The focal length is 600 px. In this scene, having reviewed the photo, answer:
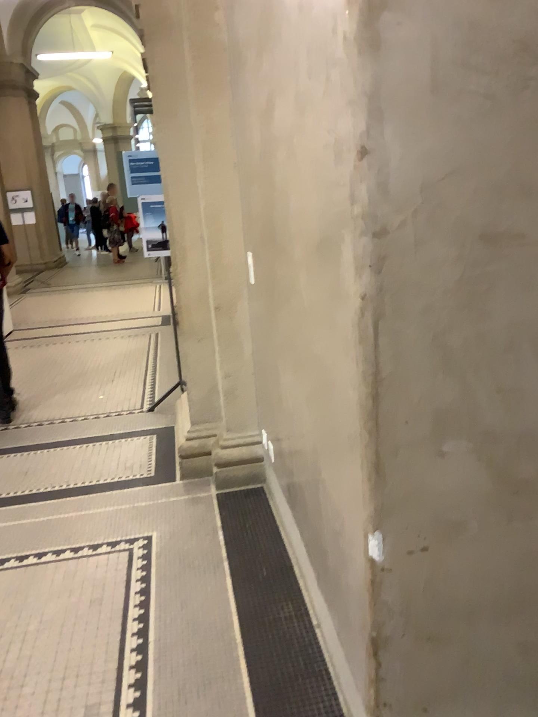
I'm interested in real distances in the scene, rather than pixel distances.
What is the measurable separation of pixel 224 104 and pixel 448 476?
2.11 metres

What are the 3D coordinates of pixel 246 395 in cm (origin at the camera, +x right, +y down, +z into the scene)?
(-12, 20, 310)

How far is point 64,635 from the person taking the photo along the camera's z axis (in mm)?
2164

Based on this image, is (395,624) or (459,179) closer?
(459,179)

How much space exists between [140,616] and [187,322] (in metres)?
1.51

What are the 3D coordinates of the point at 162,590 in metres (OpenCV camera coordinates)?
(-0.43, 0.93, 2.36)

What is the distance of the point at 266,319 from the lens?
2410 mm

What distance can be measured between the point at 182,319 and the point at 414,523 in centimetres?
215

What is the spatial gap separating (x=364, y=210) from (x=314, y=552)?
1257mm

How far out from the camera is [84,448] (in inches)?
149

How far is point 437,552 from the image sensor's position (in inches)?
51.9

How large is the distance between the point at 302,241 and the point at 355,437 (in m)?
0.61

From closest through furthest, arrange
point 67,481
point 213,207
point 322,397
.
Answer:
point 322,397, point 213,207, point 67,481

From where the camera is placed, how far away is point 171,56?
2959 millimetres

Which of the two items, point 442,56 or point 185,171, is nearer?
point 442,56

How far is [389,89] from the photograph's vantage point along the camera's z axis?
3.51 feet

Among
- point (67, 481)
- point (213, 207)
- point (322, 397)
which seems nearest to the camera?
point (322, 397)

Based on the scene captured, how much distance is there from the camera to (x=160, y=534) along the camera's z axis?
276 centimetres

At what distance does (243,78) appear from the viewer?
2.25 m

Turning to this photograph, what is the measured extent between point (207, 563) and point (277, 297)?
3.92 feet

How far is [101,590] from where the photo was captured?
7.86 feet

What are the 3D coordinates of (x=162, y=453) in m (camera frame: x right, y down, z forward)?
(-0.65, 0.59, 3.62)

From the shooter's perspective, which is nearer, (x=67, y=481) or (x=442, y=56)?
(x=442, y=56)
